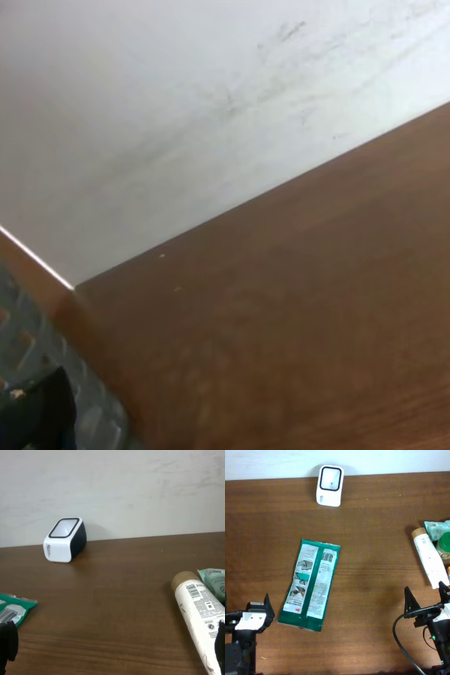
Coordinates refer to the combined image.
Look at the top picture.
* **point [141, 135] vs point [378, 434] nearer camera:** point [378, 434]
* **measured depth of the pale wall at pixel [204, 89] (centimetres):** 59.4
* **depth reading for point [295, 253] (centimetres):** 47.4
